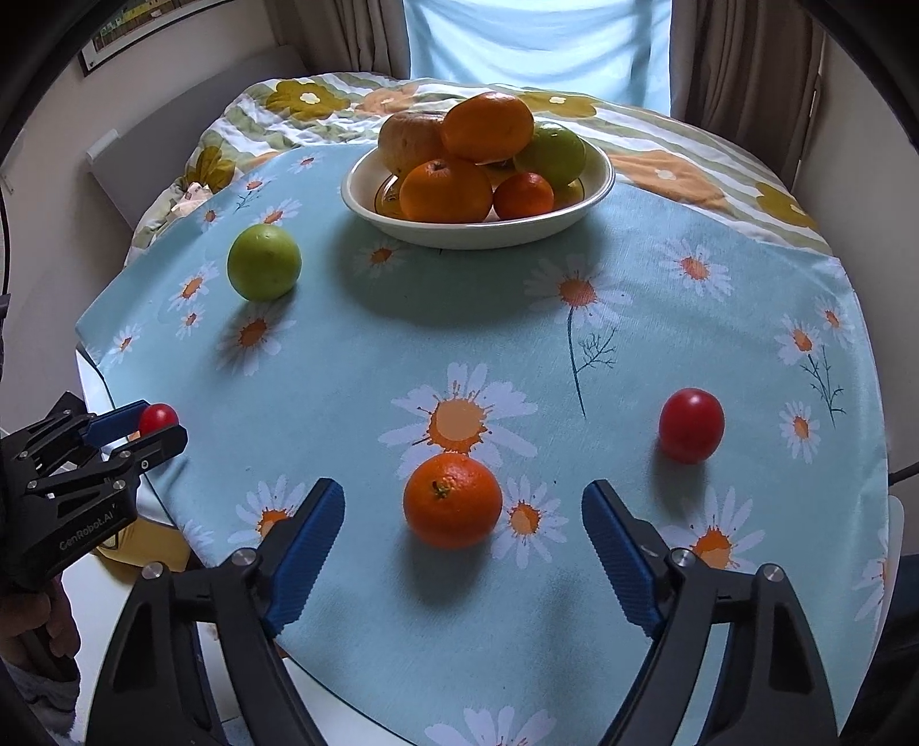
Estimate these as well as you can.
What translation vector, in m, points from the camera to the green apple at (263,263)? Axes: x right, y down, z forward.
-0.121, -0.079, 0.181
